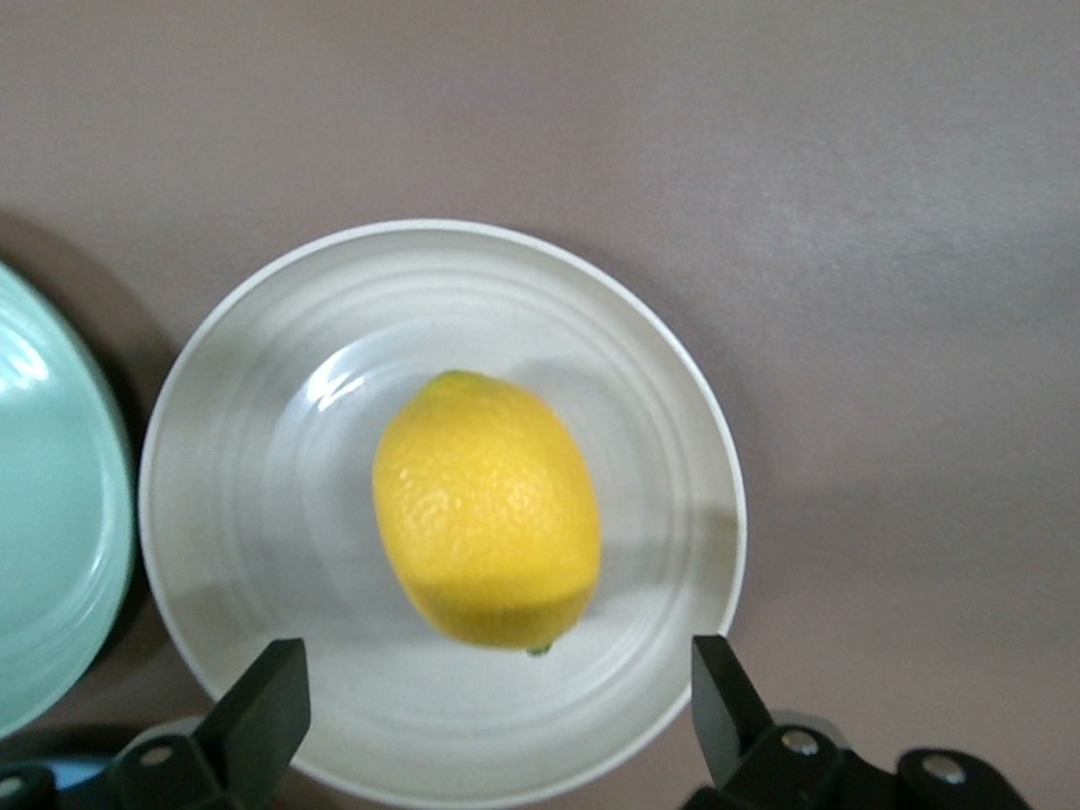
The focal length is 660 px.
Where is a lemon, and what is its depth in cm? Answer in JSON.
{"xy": [481, 485], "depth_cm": 16.0}
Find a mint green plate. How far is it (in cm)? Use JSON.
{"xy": [64, 459], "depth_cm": 23.0}
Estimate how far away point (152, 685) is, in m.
0.249
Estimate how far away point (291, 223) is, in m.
0.222
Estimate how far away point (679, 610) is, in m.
0.214
